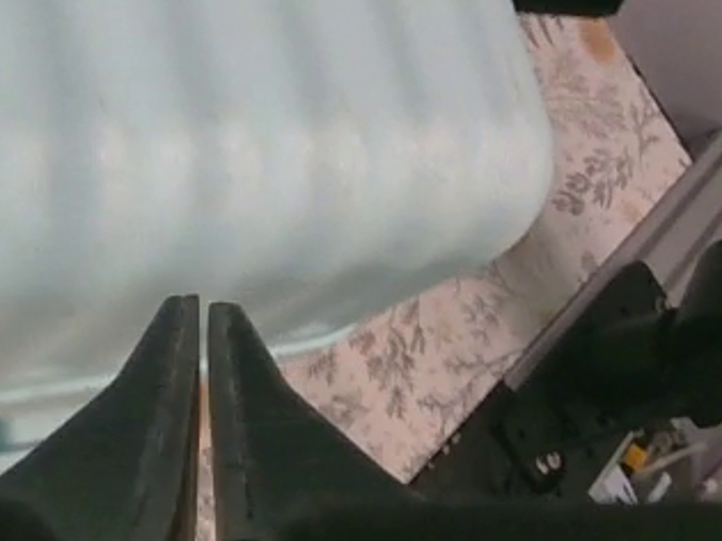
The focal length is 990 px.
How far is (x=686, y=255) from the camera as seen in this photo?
2.489 feet

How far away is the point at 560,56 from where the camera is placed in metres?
0.734

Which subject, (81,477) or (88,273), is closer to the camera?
(81,477)

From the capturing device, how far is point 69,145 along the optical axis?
0.602ft

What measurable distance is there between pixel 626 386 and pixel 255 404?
0.529 meters

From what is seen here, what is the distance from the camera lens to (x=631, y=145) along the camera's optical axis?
0.757 metres

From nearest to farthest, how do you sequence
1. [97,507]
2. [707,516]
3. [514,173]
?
[707,516], [97,507], [514,173]

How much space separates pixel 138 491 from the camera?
0.077 m

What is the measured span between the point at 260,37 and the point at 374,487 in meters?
0.154

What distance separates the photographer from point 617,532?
0.116 ft

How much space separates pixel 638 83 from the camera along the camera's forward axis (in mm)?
788

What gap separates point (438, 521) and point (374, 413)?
1.649 ft

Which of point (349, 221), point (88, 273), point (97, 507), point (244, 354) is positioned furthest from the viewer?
point (349, 221)

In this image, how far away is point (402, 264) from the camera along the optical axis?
25.3cm

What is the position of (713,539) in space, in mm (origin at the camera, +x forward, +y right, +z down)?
(36, 12, 9)

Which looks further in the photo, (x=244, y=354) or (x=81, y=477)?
(x=244, y=354)

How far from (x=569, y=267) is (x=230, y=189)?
49.0 cm

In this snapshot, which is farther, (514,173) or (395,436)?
(395,436)

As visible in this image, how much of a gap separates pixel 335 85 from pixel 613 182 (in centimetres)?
53.4

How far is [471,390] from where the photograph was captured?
0.582 m

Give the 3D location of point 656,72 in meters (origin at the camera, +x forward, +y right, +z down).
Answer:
(0.866, 0.247, -0.170)

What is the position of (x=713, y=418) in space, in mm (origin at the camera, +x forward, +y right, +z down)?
(565, 186, 78)

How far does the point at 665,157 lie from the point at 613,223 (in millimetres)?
102
